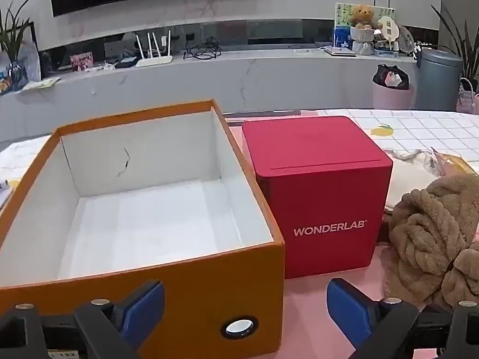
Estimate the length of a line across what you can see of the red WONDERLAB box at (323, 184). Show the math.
Real span ≈ 15.7 cm
Opposite edges: (312, 117), (339, 270)
Span in the image = √((339 - 312)² + (270 - 117)²) = 155 px
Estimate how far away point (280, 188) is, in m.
0.264
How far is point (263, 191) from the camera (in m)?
0.267
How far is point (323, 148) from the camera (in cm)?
29.5
